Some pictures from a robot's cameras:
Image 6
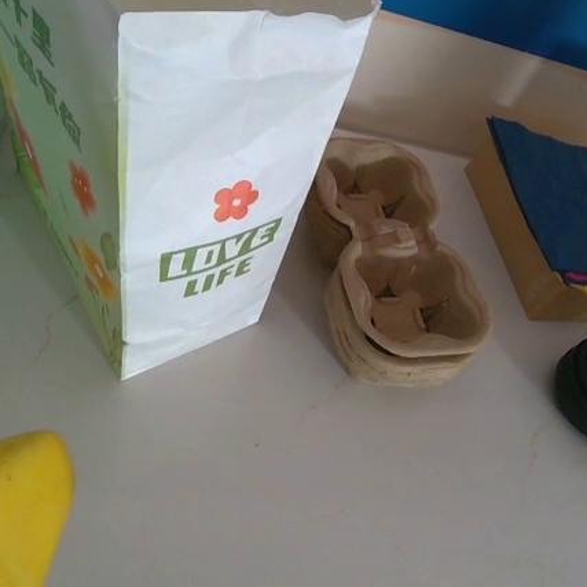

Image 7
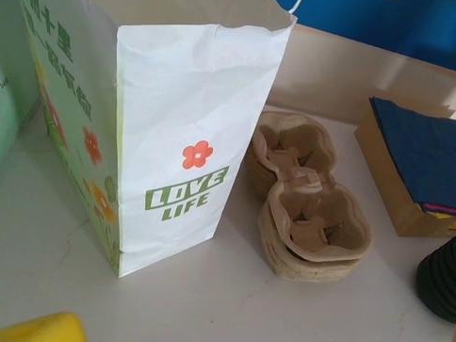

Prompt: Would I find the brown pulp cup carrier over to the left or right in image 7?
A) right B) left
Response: A) right

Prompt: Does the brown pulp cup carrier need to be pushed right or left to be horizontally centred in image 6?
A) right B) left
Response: B) left

